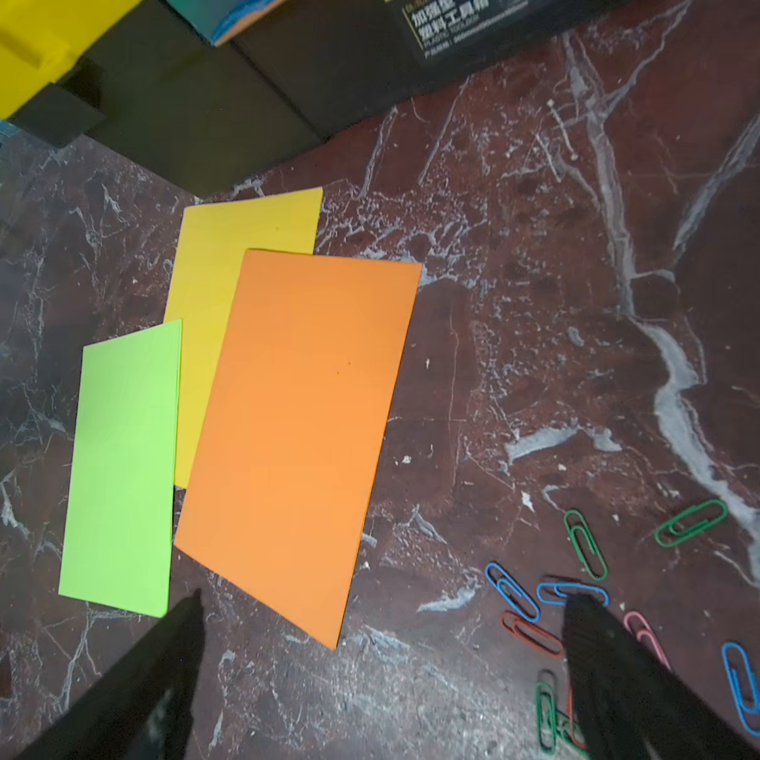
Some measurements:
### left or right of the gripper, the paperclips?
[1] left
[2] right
2

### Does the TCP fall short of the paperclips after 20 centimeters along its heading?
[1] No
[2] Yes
1

